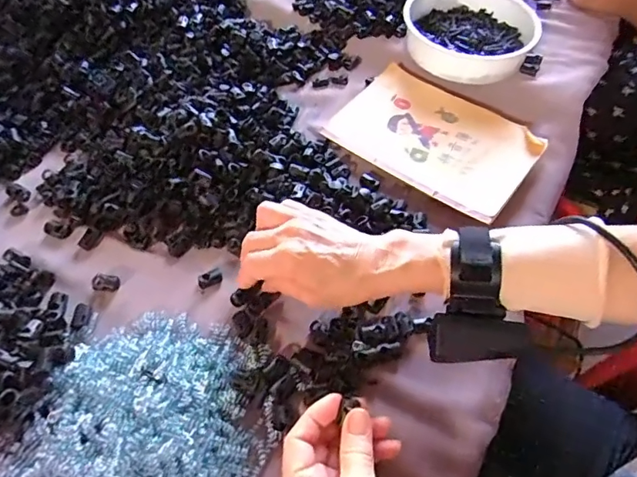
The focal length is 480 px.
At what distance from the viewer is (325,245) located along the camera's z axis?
36.7 centimetres

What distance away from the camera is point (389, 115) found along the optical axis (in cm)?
53.7

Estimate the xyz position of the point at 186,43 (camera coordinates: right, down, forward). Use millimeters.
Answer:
(-154, -231, 570)

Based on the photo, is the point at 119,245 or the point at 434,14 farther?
the point at 434,14

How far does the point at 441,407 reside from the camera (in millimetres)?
372

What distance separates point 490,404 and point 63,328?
13.41 inches

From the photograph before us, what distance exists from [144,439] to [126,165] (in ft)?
0.823

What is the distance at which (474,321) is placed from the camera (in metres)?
0.343

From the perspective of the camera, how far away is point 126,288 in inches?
17.03

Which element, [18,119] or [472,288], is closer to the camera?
[472,288]

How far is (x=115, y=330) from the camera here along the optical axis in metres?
0.409

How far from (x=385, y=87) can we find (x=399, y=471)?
15.88 inches

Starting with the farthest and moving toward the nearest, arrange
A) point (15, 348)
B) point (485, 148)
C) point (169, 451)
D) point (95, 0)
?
point (95, 0) → point (485, 148) → point (15, 348) → point (169, 451)

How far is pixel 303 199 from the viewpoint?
0.449 meters

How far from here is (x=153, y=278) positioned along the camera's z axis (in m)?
0.440

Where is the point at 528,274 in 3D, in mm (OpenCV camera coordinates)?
(149, 25, 333)

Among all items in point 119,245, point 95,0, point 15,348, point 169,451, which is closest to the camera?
point 169,451

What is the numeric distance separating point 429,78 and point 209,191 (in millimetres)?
303

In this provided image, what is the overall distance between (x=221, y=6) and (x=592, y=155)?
60.5 cm

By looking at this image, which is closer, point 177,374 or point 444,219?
point 177,374

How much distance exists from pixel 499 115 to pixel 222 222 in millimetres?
327

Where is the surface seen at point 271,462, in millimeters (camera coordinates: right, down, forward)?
(-32, 157, 357)

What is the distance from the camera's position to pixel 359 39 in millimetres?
609
